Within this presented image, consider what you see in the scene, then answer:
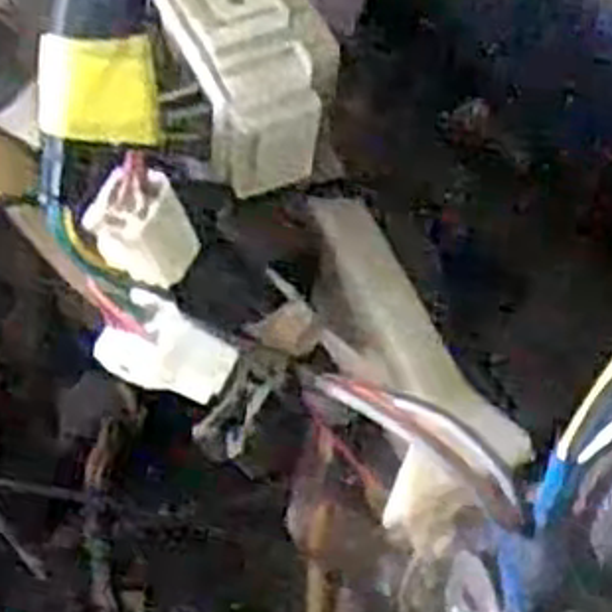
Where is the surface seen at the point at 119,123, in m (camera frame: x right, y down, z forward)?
(-0.033, -0.032, 0.242)

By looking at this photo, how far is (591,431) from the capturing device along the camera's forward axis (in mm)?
233

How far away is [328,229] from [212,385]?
0.100 m

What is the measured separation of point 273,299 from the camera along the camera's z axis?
35.6 centimetres

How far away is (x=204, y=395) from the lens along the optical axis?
0.272m

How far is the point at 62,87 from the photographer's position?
0.237 meters

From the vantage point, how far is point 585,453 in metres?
0.235

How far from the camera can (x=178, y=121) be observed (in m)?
0.345

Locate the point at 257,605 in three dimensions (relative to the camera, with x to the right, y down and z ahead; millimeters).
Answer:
(-23, 138, 605)

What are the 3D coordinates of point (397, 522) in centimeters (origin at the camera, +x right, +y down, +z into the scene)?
(2.2, 5.3, 32.1)

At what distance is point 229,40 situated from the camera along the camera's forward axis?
0.331m

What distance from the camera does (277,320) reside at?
0.356 metres

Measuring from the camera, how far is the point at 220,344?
0.905 feet
